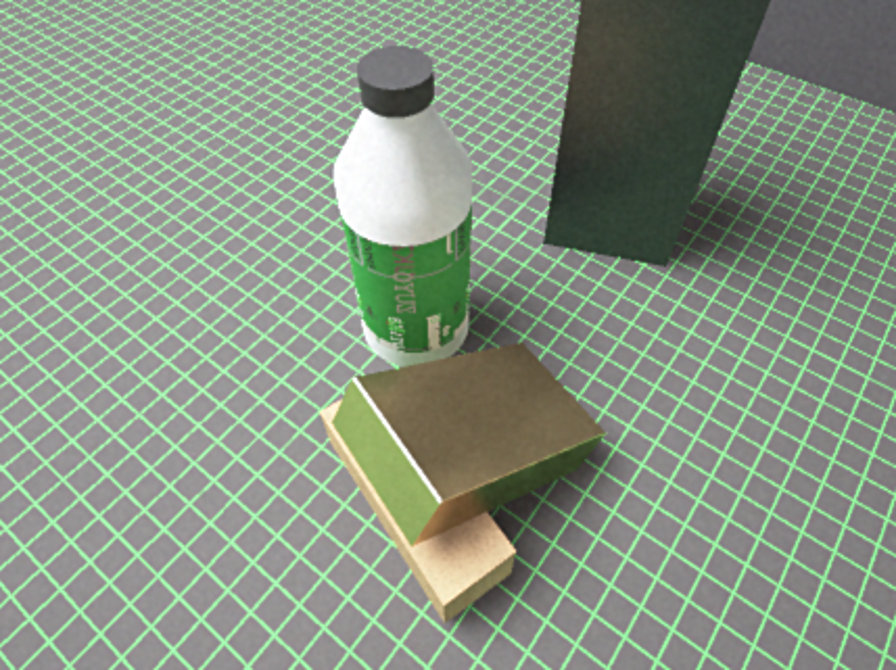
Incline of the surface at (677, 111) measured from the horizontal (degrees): 90
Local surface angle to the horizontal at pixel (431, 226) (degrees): 90
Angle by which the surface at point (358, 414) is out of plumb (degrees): 30
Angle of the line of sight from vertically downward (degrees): 35
